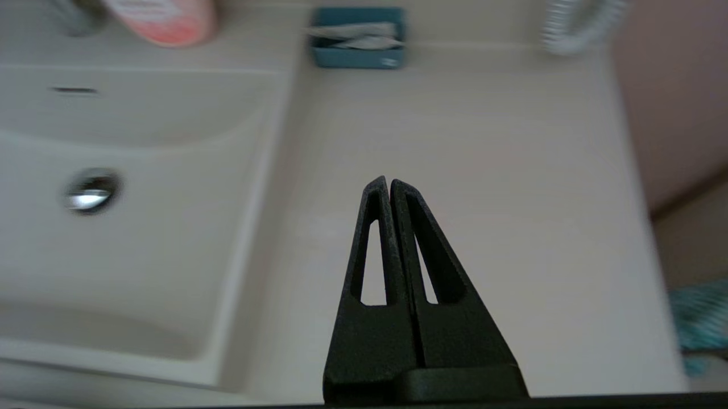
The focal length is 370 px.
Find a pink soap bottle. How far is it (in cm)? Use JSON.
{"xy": [175, 23], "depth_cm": 41.6}
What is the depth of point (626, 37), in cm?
48.0
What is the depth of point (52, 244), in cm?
48.6
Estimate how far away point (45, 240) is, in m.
0.491
